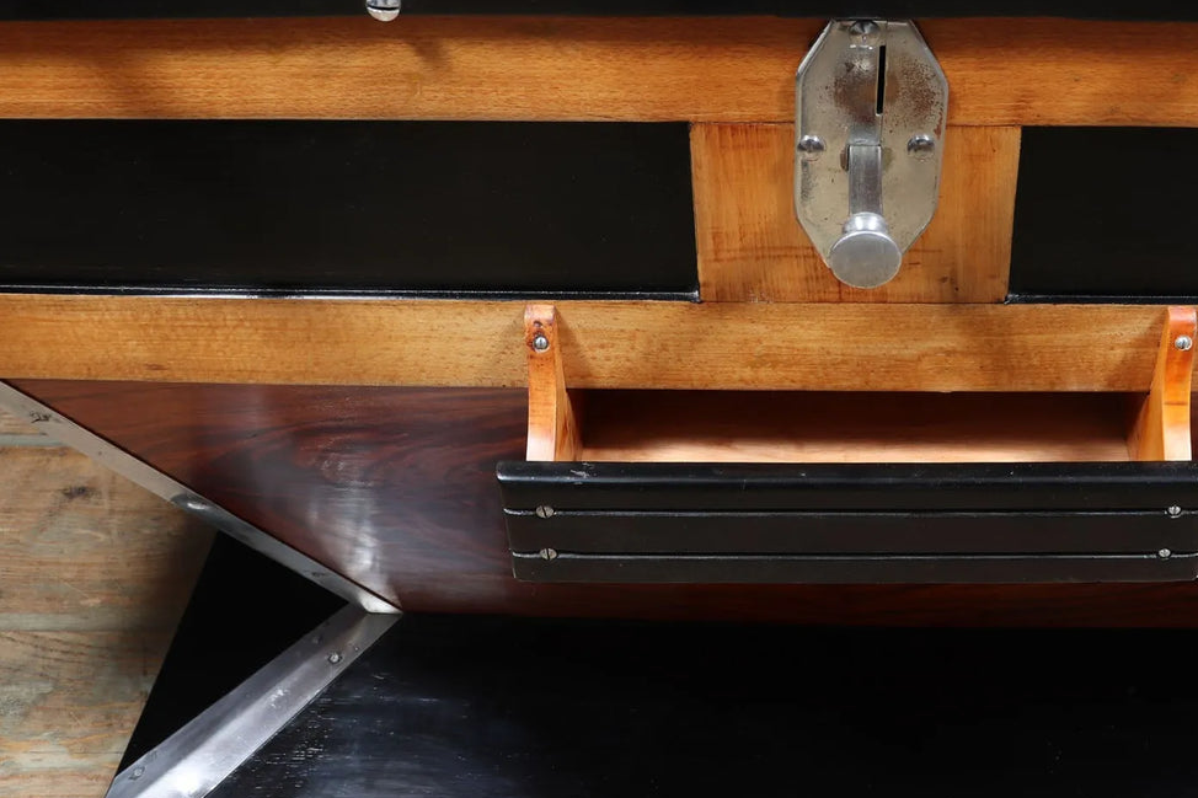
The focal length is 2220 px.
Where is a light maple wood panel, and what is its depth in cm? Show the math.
Pixel: (786, 252)
Endpoints: (696, 218), (1010, 225)
Size in the image = √((1010 − 696)² + (225 − 218)²) = 314 px
Actual size ≈ 15.9 cm
Depth = focal length × actual size / size in the image = 2220 × 15.9 / 314 = 112.4 cm
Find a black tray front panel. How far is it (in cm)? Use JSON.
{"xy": [857, 523], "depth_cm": 116.4}
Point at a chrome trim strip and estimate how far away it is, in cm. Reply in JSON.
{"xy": [231, 730], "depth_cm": 141.3}
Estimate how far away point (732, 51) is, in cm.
105.8
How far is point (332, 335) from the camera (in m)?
1.174
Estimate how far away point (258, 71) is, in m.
1.065
